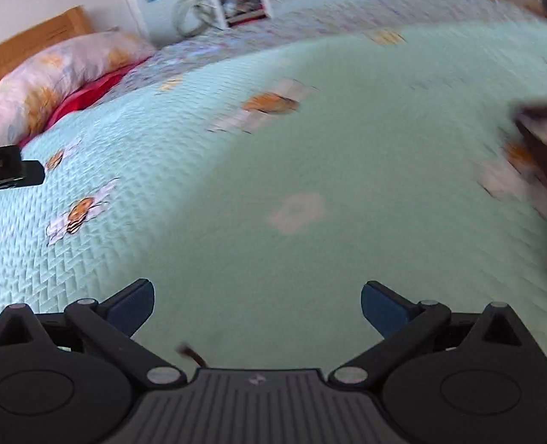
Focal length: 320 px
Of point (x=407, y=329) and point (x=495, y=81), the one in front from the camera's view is point (x=407, y=329).
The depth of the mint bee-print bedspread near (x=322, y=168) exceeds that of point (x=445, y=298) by 0.14 m.
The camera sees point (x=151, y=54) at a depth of 1.44 m.
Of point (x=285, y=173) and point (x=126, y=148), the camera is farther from point (x=126, y=148).
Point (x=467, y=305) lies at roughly 0.18 m from the camera.
